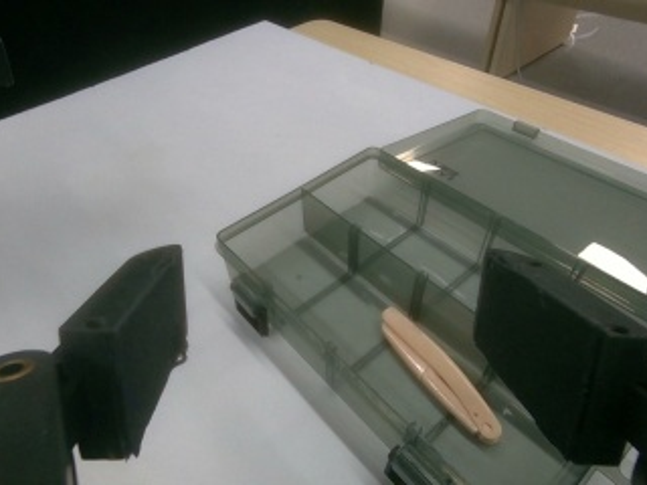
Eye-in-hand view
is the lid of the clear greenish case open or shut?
The lid is open, folded back flat behind the case.

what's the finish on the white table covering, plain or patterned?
plain, no pattern

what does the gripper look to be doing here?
reaching for or placing an item in a compartment case

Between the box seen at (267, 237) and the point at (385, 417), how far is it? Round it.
14 cm

